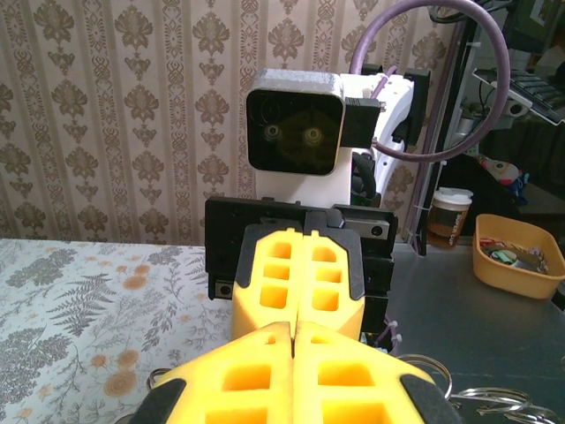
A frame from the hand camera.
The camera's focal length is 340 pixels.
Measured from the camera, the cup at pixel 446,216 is 802mm away.
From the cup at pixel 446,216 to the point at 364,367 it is 816mm.
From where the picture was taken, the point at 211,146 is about 735mm away.
